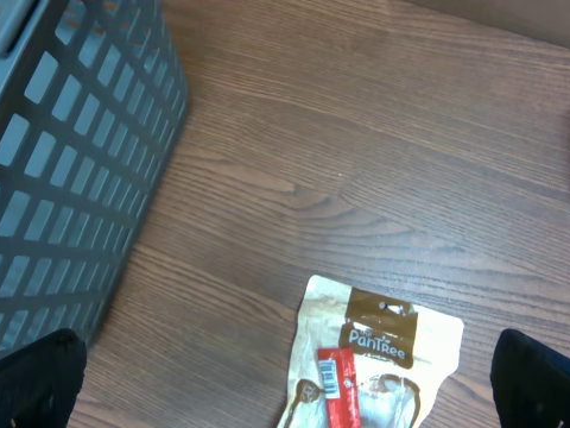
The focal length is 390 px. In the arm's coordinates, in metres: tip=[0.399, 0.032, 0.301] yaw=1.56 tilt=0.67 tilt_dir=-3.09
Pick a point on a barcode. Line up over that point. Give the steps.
Barcode: at (329, 373)
Spot straight below the gripper: (296, 310)
Gap right in the picture ≈ 0.031 m
Gap up in the picture ≈ -0.057 m
Picture right, in the arm's axes = (cos(yaw), sin(yaw)) = (cos(1.56), sin(1.56)) = (0.011, 1.000)
Picture up, in the arm's axes = (-sin(yaw), cos(yaw)) = (-1.000, 0.011)
Move = gap right × picture right + gap up × picture up = 0.031 × (0.011, 1.000) + (-0.057) × (-1.000, 0.011) = (0.057, 0.030) m
New position = tip + move = (0.399, 0.032) + (0.057, 0.030) = (0.456, 0.062) m
Length of the move = √(0.057² + 0.030²) = 0.064 m
Lined up already (within 0.02 m)? 0.064 ≥ 0.02, so no
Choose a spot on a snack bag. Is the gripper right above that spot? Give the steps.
Snack bag: at (377, 344)
Spot straight below the gripper: (296, 310)
Gap right in the picture ≈ 0.076 m
Gap up in the picture ≈ -0.030 m
Picture right, in the arm's axes = (cos(yaw), sin(yaw)) = (cos(1.56), sin(1.56)) = (0.011, 1.000)
Picture up, in the arm's axes = (-sin(yaw), cos(yaw)) = (-1.000, 0.011)
Move = gap right × picture right + gap up × picture up = 0.076 × (0.011, 1.000) + (-0.030) × (-1.000, 0.011) = (0.031, 0.076) m
New position = tip + move = (0.399, 0.032) + (0.031, 0.076) = (0.430, 0.108) m
Length of the move = √(0.031² + 0.076²) = 0.082 m
Lined up (within 0.02 m)? 0.082 ≥ 0.02, so no
